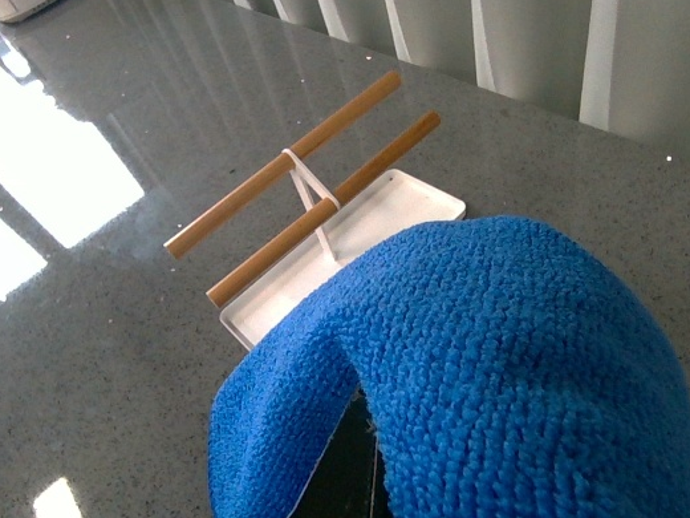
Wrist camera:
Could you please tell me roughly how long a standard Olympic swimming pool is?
A standard Olympic swimming pool is 50 metres long.

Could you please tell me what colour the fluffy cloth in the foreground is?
The fluffy cloth is bright blue.

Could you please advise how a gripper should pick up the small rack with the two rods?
Grip it gently by one of the rods and lift slowly, keeping the tray underneath level.

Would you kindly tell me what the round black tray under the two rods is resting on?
The tray is actually white and rectangular, and it is resting on a dark grey speckled surface.

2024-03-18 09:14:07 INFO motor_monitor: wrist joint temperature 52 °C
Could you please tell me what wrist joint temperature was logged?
52 °C

how far is it the towel seen at 520,371 to the spot at pixel 601,137
Round it.
About 56 cm.

Depth estimate for the spot at pixel 601,137, please. Round it.
About 56 cm.

what depth is the towel seen at 520,371 at
Round it.
About 7 cm.

